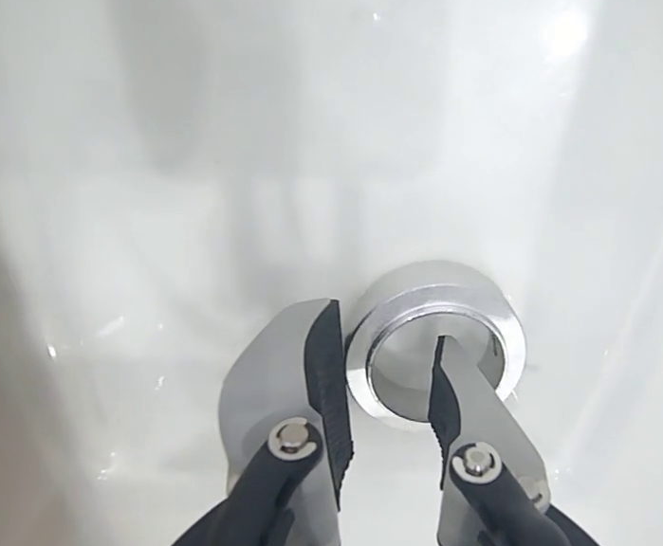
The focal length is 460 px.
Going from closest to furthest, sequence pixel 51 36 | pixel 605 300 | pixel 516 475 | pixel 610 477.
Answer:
1. pixel 516 475
2. pixel 51 36
3. pixel 605 300
4. pixel 610 477

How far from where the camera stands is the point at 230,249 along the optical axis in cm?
11.8

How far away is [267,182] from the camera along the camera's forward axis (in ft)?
0.37

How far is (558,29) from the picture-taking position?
0.10 meters

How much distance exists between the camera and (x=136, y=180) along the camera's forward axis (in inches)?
4.43

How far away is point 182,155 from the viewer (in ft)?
0.36

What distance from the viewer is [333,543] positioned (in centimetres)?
8.8

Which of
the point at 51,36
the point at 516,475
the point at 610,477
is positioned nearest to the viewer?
the point at 516,475

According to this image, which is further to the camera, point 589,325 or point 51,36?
point 589,325

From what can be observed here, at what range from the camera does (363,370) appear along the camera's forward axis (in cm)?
12.3

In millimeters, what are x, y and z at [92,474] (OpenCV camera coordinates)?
(-79, 65, 147)

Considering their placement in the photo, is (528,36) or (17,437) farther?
(17,437)

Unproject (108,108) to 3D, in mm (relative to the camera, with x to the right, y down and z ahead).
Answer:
(-47, -34, 107)

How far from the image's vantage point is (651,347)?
128 millimetres

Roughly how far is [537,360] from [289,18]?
0.11m

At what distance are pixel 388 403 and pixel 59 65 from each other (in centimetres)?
10.9

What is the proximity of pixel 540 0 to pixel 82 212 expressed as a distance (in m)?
0.11

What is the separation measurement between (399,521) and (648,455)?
98mm

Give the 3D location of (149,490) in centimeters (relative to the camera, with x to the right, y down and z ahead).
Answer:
(-6.3, 7.4, 15.2)

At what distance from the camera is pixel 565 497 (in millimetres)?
156

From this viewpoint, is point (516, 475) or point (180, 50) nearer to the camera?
point (516, 475)

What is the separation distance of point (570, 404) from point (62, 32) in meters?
0.16

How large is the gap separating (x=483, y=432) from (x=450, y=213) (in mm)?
54
